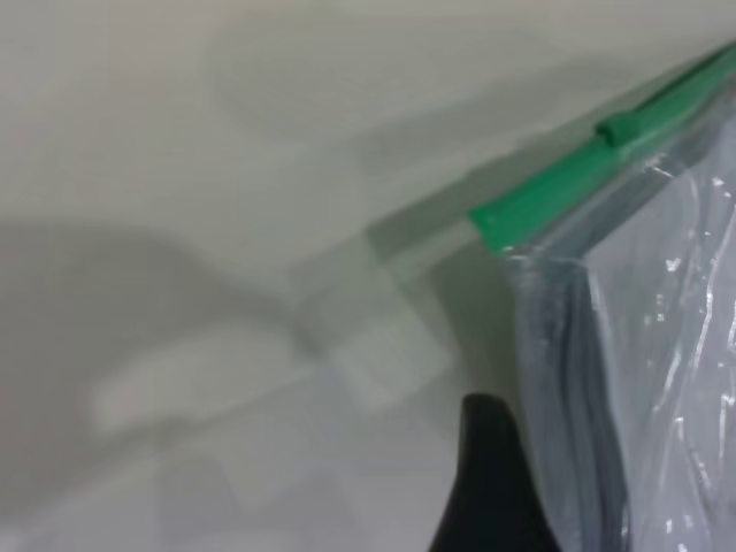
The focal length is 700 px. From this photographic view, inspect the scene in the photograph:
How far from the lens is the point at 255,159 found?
0.549 ft

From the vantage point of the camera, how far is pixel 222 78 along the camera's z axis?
0.165 metres

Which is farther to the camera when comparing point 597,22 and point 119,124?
point 597,22

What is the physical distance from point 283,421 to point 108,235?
0.189ft

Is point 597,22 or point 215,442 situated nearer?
point 215,442

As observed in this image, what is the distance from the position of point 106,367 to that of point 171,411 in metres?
0.017

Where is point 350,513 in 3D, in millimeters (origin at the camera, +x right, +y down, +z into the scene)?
(-6, 55, 169)

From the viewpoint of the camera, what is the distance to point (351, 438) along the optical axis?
0.563 feet

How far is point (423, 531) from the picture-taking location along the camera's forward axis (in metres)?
0.184

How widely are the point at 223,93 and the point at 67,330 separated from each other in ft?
0.209

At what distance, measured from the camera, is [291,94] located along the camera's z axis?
0.174m

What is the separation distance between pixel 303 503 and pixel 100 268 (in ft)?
0.233

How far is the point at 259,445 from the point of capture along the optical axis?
0.163 metres

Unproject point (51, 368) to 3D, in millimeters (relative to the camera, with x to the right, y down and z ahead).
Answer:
(-64, 17, 141)

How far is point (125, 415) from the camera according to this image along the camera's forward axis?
0.486 ft

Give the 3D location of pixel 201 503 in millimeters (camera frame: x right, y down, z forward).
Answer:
(-38, 48, 155)

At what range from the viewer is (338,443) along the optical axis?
0.557ft

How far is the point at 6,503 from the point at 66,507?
12 millimetres

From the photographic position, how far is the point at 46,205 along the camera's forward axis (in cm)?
14.2

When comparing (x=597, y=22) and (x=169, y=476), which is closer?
(x=169, y=476)
